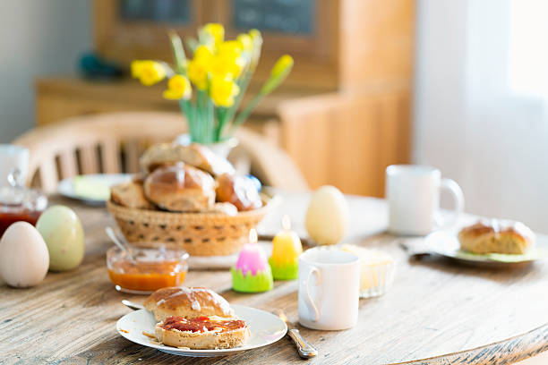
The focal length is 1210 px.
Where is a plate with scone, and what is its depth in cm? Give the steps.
Pixel: (199, 324)
Edge pixels: (118, 320), (286, 329)
Size in pixels = √((286 - 118)² + (329 - 320)²) = 168 px
Actual size ≈ 19.2 cm
Distance = focal length × actual size / size in pixels = 1210 × 19.2 / 168 = 138.3 cm
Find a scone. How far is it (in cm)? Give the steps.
Pixel: (202, 333)
Edge pixels: (156, 331), (249, 334)
Size in pixels = √((249 - 156)² + (334 - 331)²) = 93 px
Actual size ≈ 10.3 cm
Distance = focal length × actual size / size in pixels = 1210 × 10.3 / 93 = 134.0 cm
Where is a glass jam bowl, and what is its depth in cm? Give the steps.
Pixel: (146, 268)
Edge pixels: (108, 269), (187, 267)
Size in pixels = √((187 - 108)² + (269 - 267)²) = 79 px
Actual size ≈ 10.1 cm
Distance = focal length × actual size / size in pixels = 1210 × 10.1 / 79 = 154.7 cm
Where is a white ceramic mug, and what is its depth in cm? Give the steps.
Pixel: (329, 289)
Edge pixels: (328, 248), (329, 329)
Size in pixels = √((329 - 328)² + (329 - 248)²) = 81 px
Actual size ≈ 9.6 cm
Distance = focal length × actual size / size in pixels = 1210 × 9.6 / 81 = 143.4 cm
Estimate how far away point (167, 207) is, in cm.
165.9
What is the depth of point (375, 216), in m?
1.995
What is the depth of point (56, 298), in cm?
152.3
